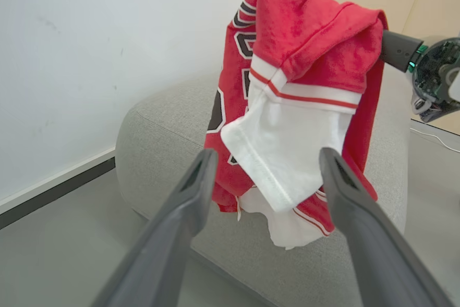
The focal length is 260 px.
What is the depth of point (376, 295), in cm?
6.2
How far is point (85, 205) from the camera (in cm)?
65.9
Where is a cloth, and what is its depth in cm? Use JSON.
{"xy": [295, 104], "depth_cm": 19.5}
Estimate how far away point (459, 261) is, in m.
0.75
